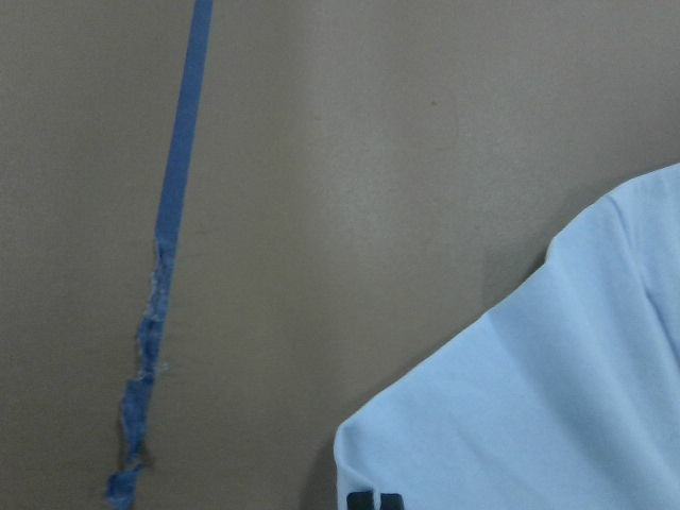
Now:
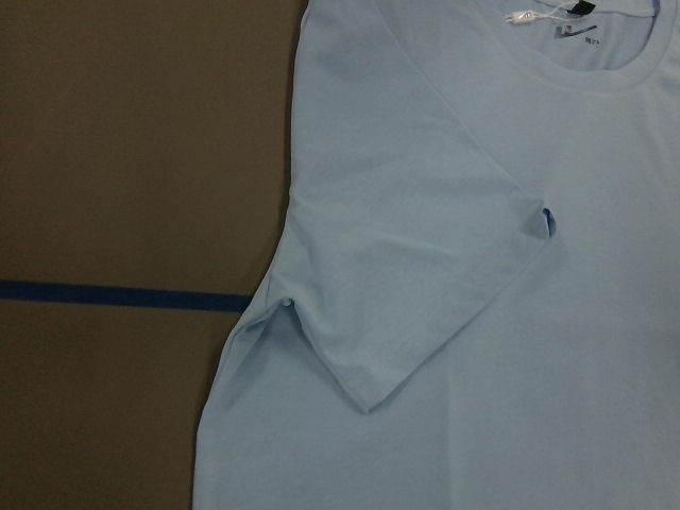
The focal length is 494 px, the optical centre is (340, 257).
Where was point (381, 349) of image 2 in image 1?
out of view
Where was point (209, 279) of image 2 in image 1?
out of view
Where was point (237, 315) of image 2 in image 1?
out of view
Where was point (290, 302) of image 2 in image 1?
out of view
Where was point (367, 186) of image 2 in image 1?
out of view
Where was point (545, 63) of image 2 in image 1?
out of view
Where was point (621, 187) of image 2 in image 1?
out of view
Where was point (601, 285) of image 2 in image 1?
out of view
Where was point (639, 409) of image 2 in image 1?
out of view
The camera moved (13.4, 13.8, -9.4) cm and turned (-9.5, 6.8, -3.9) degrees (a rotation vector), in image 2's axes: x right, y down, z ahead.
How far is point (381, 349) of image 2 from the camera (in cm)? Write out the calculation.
Same point in image 1: out of view, so can't triangulate
Depth ~ 28.8 cm
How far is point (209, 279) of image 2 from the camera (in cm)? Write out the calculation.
Same point in image 1: out of view, so can't triangulate
Depth ~ 27.6 cm
